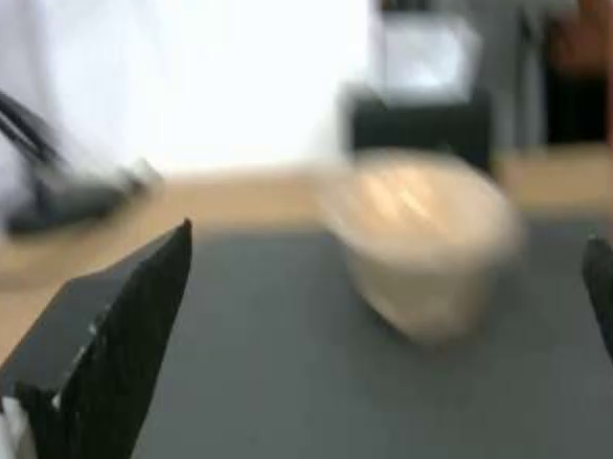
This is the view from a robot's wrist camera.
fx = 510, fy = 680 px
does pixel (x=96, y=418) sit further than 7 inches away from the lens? no
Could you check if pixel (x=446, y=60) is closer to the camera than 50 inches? yes
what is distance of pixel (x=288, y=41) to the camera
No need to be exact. 31 inches
